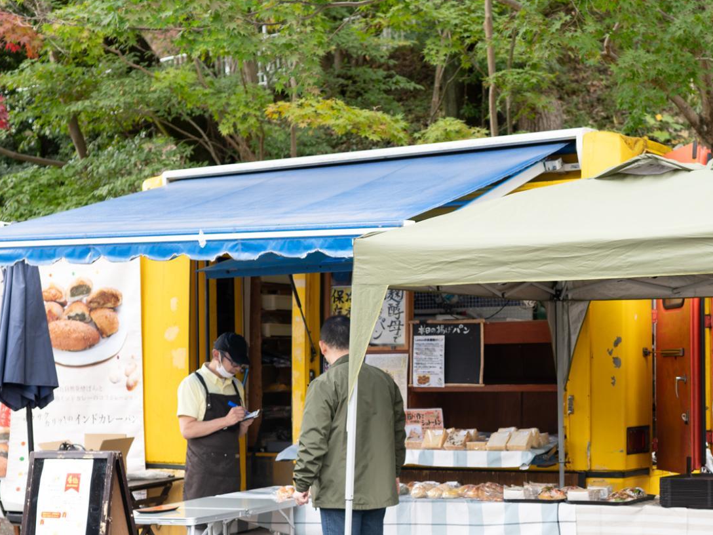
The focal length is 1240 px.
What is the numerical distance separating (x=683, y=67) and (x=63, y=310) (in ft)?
18.0

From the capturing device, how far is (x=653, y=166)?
643 centimetres

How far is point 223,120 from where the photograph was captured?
14189 mm

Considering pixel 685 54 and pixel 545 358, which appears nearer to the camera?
pixel 545 358

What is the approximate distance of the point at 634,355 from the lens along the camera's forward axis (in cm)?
798

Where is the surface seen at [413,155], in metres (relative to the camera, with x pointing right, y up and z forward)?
(0.41, 0.79, 8.81)

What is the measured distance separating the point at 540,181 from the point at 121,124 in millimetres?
8141

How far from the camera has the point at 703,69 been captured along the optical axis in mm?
10767

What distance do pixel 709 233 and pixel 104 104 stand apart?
10049mm

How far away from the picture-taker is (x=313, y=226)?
6996 millimetres

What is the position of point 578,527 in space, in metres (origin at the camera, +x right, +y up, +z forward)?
(1.20, -1.40, 6.58)

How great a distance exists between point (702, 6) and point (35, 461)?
278 inches

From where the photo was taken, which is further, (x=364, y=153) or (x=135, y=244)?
(x=364, y=153)

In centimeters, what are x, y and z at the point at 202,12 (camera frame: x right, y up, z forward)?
(-145, 241, 1205)

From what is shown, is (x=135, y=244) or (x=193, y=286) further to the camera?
(x=193, y=286)

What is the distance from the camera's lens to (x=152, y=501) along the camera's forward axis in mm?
8898

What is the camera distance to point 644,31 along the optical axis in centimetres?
1067

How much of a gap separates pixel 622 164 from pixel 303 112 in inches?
267

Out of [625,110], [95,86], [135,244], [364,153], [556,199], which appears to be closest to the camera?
[556,199]

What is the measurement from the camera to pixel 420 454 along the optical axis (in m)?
8.07

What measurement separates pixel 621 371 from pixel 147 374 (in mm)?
3545

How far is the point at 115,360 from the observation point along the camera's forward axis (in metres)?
9.38

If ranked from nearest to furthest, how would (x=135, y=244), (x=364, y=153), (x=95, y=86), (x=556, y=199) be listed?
(x=556, y=199) → (x=135, y=244) → (x=364, y=153) → (x=95, y=86)
